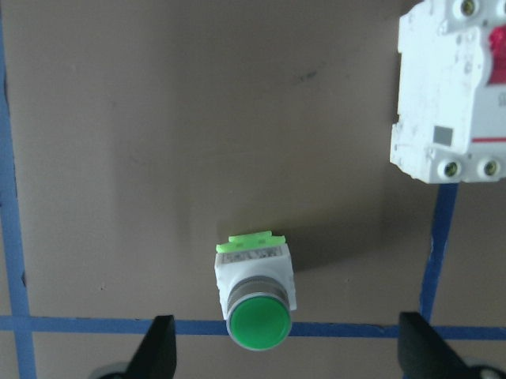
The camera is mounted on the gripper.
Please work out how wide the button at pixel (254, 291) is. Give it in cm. Approximately 3.7 centimetres
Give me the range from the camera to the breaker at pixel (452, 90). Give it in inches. Approximately 5.8 inches
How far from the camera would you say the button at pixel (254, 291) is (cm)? Approximately 15.1 centimetres
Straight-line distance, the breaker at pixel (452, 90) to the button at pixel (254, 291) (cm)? Approximately 11.4 centimetres
